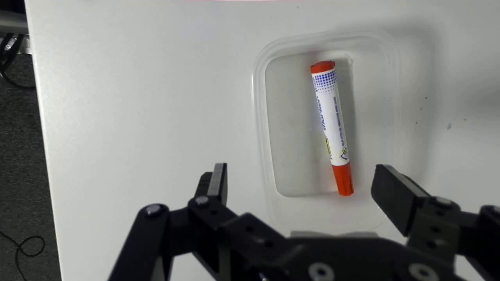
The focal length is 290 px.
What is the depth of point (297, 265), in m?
0.076
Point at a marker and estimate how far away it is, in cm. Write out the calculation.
Position in the image: (333, 127)
Edges: (323, 130), (344, 127)
Span in pixels = sqrt((344 - 323)^2 + (130 - 127)^2) = 21 px
Real span ≈ 1.9 cm
Distance from the camera = focal length * real span / span in pixels = 290 * 1.9 / 21 = 26.2 cm
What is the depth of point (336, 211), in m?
0.307
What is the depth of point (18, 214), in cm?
108.8
